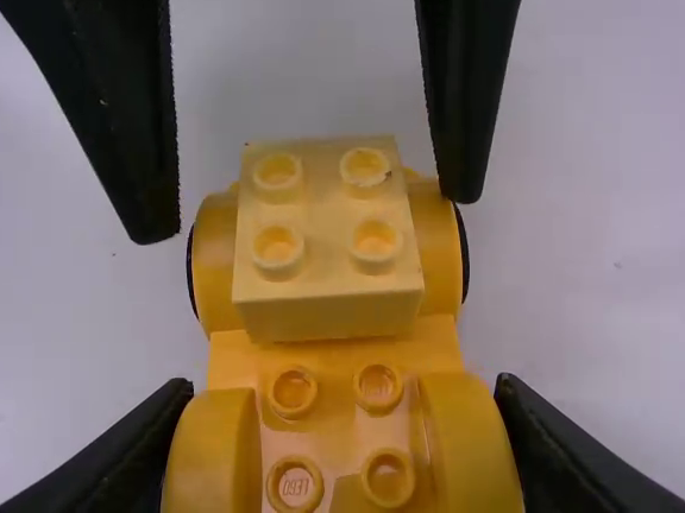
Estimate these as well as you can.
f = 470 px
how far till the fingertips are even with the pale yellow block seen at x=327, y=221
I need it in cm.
0.7

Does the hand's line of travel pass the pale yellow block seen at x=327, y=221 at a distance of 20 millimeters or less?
No.

